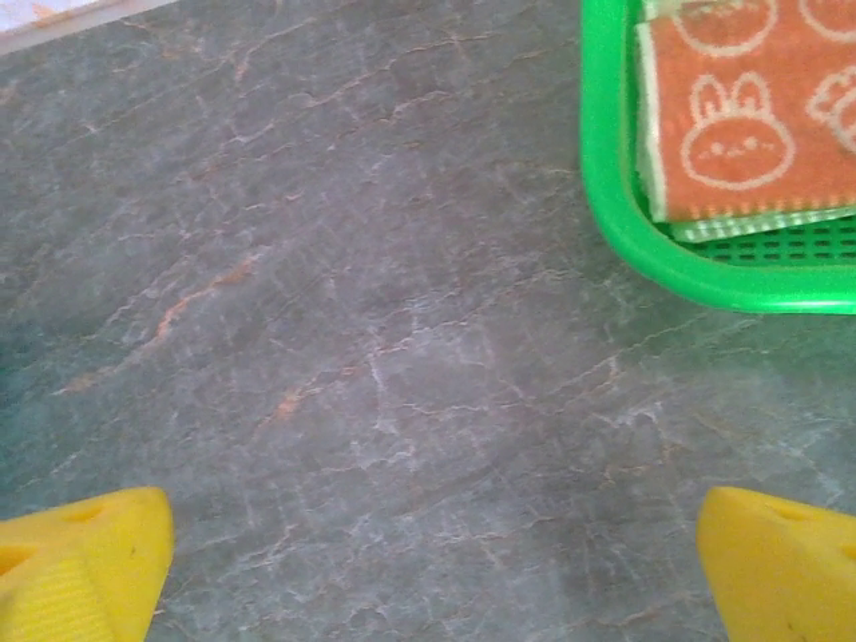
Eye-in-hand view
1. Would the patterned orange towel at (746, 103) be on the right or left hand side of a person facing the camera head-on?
left
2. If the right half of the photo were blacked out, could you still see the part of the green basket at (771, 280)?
no
